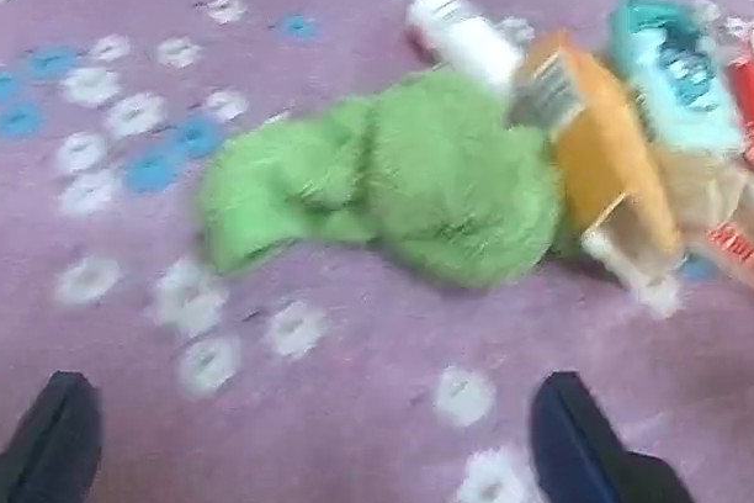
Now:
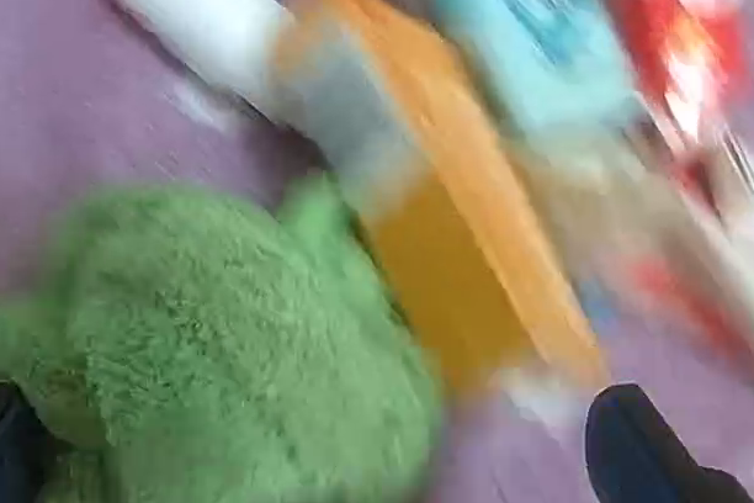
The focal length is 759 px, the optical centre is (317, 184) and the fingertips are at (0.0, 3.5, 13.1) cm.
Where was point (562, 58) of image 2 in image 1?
[693, 101]
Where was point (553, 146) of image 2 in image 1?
[681, 152]
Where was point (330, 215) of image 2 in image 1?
[538, 141]
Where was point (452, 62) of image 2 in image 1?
[620, 89]
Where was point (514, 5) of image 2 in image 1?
[665, 68]
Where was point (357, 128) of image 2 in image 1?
[558, 103]
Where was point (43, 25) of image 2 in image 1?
[376, 46]
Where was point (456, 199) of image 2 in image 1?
[611, 136]
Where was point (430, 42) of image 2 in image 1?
[611, 79]
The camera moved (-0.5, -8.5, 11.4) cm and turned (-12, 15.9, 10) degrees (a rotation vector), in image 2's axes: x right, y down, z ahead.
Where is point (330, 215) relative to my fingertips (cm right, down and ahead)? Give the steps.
Same point in image 1: (538, 141)
Lens distortion: small
Corrected for the turn = (538, 141) rotated by (12, -15.9, -10) degrees = (301, -38)
Parallax in y = -38 - 215 = -253 px
Pixels from centre = -38 - 184 = -222 px
Depth = (focal length * move down - pixels from centre * move ahead) / parallax = (759 * (-8.5) - (-222) * 11.4) / (-253) = (-6451.5 - (-2530.8)) / (-253) = -3920.7 / (-253) = 15.5 cm
Right of the camera = (x - centre x) * depth / focal length = (330 - 317) * 15.5 / 759 = 0.3 cm
Down from the camera = (y - centre y) * depth / focal length = (215 - 184) * 15.5 / 759 = 0.6 cm
Offset = (right, down, depth) - fingertips = (0.3, 0.6, 15.5) - (0.0, 3.5, 13.1) = (0.3, -2.9, 2.4) cm
If I closed now, would that point be between the fingertips? no
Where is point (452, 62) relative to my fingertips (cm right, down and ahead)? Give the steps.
Same point in image 1: (620, 89)
Lens distortion: large, but it mostly cancels out here
Corrected for the turn = (620, 89) rotated by (12, -15.9, -10) degrees = (371, -101)
Parallax in y = -101 - 62 = -163 px
Pixels from centre = -101 - 184 = -285 px
Depth = (focal length * move down - pixels from centre * move ahead) / parallax = (759 * (-8.5) - (-285) * 11.4) / (-163) = (-6451.5 - (-3249)) / (-163) = -3202.5 / (-163) = 19.6 cm
Right of the camera = (x - centre x) * depth / focal length = (452 - 317) * 19.6 / 759 = 3.5 cm
Down from the camera = (y - centre y) * depth / focal length = (62 - 184) * 19.6 / 759 = -3.2 cm
Offset = (right, down, depth) - fingertips = (3.5, -3.2, 19.6) - (0.0, 3.5, 13.1) = (3.5, -6.7, 6.5) cm
If I closed now, would that point be between the fingertips? no
